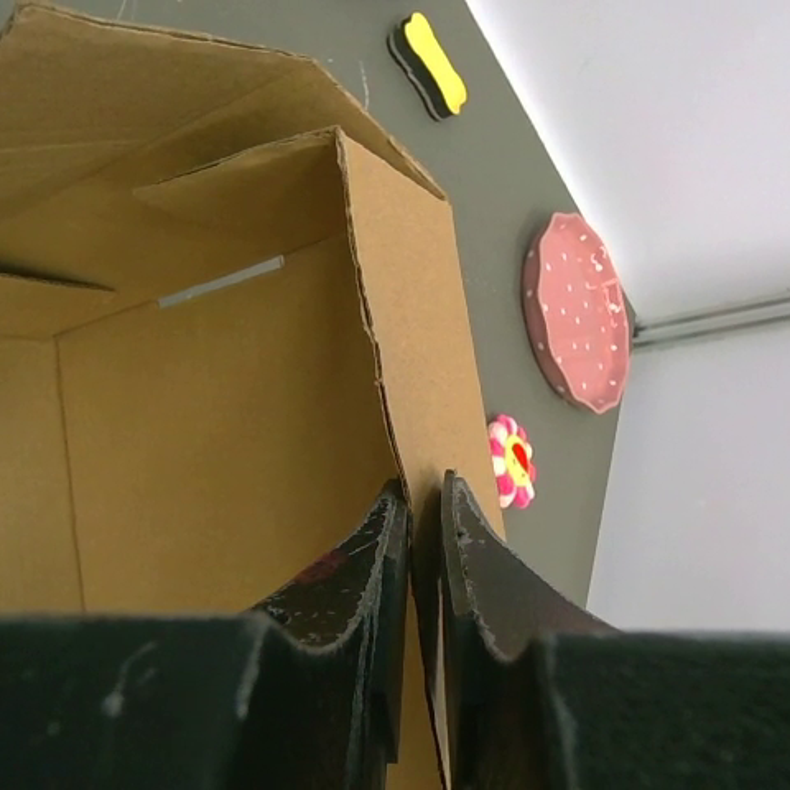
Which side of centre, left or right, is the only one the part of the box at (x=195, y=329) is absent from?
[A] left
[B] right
[B]
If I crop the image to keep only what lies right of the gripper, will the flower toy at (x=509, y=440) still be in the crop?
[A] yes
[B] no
[A]
